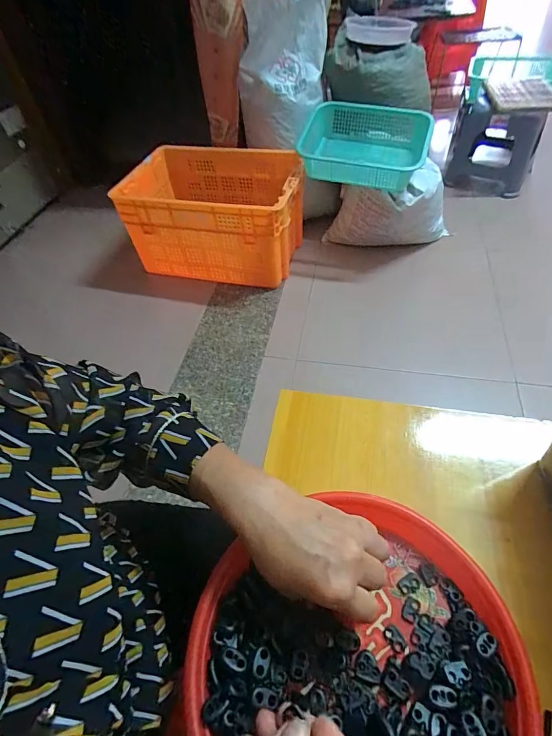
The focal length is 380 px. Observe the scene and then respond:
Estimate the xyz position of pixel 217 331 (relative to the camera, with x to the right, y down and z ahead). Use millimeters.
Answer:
(-194, -121, 1256)

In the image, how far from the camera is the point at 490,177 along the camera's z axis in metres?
1.684

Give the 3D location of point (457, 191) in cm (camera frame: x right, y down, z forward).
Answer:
(84.5, -82.0, 175.8)

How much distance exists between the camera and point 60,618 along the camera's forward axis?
21.4cm

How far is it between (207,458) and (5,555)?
14.4cm

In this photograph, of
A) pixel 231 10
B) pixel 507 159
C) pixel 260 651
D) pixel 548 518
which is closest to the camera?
pixel 260 651

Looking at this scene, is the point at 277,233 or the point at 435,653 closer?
the point at 435,653

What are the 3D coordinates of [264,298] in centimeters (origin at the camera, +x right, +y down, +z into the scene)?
(-4.2, -24.7, 133.2)

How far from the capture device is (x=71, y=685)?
212 millimetres

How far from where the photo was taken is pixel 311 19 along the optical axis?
1142 millimetres

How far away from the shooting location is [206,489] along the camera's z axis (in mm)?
303

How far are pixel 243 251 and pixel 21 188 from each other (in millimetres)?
1178

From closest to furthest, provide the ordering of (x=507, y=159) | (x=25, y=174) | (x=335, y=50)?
(x=335, y=50) → (x=25, y=174) → (x=507, y=159)

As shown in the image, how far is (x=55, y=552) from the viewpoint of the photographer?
22.3 cm

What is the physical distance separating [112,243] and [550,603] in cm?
187.3

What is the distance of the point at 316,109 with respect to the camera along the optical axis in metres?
1.291

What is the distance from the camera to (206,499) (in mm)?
305

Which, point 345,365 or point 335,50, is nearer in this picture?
point 345,365

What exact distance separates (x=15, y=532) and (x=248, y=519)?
143 millimetres

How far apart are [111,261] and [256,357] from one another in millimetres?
1001

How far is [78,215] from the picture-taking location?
5.638 feet

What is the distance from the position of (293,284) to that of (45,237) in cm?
119.3

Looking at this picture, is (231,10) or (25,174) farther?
(25,174)
